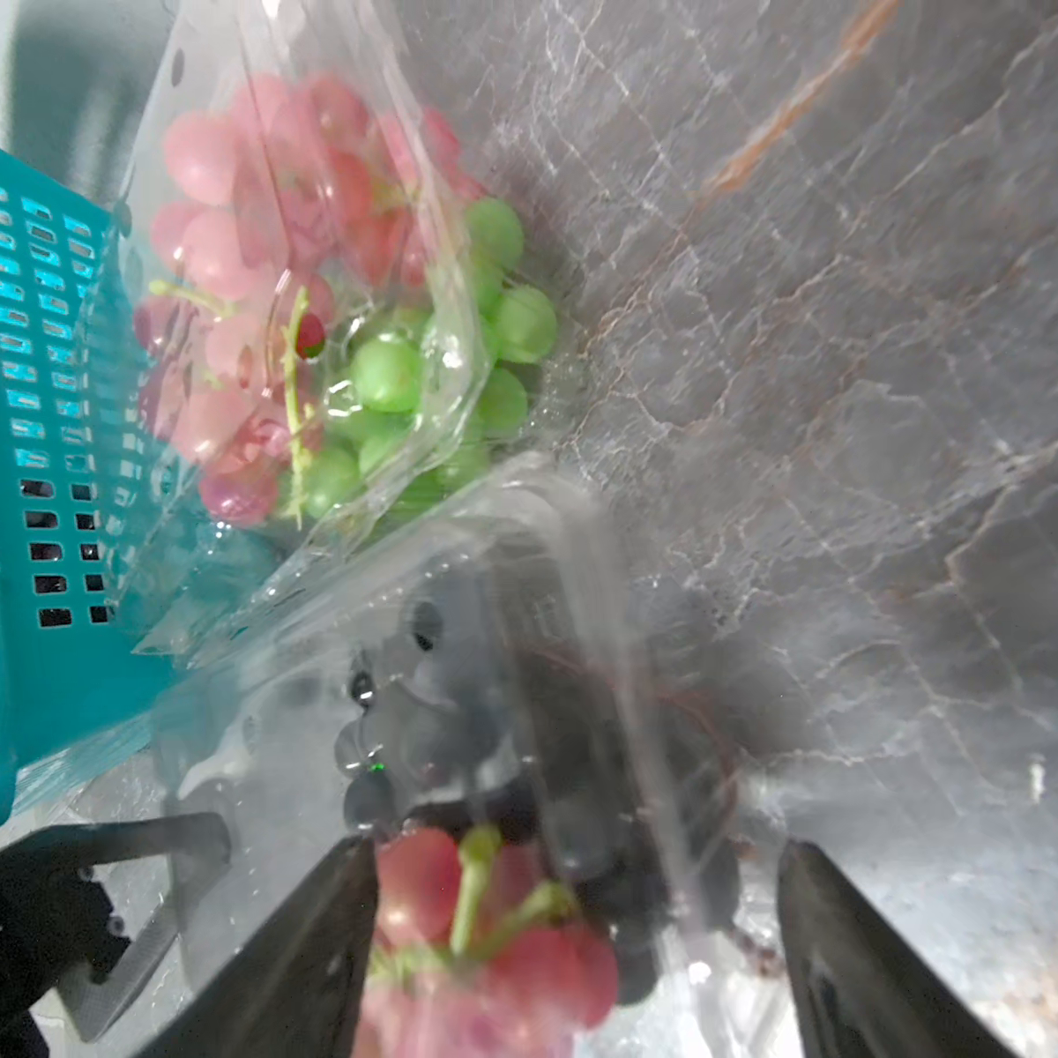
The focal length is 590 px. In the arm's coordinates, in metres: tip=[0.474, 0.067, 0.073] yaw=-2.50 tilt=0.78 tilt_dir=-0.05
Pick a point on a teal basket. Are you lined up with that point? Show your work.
Teal basket: at (25, 681)
Spot straight below the gripper: (740, 754)
Error right in the image ≈ -0.183 m
Error up in the image ≈ 0.008 m
Image right, in the arm's axes = (cos(yaw), sin(yaw)) = (cos(-2.50), sin(-2.50)) = (-0.801, -0.598)
Image up, in the arm's axes = (-sin(yaw), cos(yaw)) = (0.598, -0.801)
Move = error right × image right + error up × image up = -0.183 × (-0.801, -0.598) + 0.008 × (0.598, -0.801) = (0.151, 0.103) m
Target = tip + move = (0.474, 0.067) + (0.151, 0.103) = (0.625, 0.170) m
Distance to move = √(0.151² + 0.103²) = 0.183 m
Lined up (within 0.02 m)? 0.183 ≥ 0.02, so no
